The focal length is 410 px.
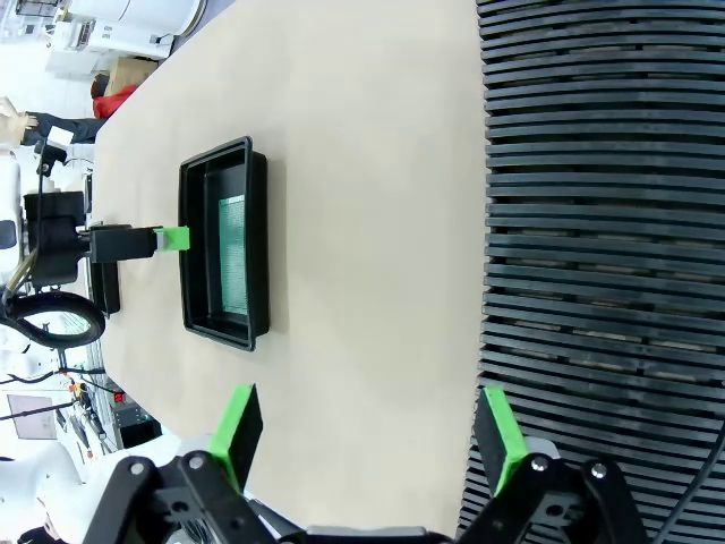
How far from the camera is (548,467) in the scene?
0.290 feet

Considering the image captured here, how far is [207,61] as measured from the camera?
1.381 ft

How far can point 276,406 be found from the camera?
0.377m

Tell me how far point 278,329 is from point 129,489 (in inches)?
11.24

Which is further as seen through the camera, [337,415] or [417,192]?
[337,415]

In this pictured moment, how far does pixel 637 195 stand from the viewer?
153 millimetres

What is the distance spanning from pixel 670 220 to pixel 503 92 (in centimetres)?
10.7

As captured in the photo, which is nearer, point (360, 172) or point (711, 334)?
point (711, 334)

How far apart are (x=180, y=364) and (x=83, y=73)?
3.349 metres

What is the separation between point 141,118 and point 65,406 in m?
2.363

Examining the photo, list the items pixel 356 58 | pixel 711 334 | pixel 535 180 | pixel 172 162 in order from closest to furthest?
pixel 711 334, pixel 535 180, pixel 356 58, pixel 172 162

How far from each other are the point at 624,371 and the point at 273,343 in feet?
0.964

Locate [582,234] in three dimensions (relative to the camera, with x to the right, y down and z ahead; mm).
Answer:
(108, -24, 178)

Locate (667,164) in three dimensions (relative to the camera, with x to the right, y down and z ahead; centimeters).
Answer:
(13.9, -5.4, 14.1)

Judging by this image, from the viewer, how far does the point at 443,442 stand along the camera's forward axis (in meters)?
0.260

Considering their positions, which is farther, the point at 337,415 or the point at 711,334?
the point at 337,415

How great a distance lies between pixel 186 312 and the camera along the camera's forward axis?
0.423 m

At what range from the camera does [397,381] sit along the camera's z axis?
0.281m

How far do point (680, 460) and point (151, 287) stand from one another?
645 mm

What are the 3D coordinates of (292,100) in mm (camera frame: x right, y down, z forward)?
(-61, -160, 326)

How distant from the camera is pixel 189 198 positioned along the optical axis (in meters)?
0.412

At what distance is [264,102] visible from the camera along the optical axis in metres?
0.352

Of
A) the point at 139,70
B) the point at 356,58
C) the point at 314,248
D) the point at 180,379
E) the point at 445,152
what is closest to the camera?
the point at 445,152
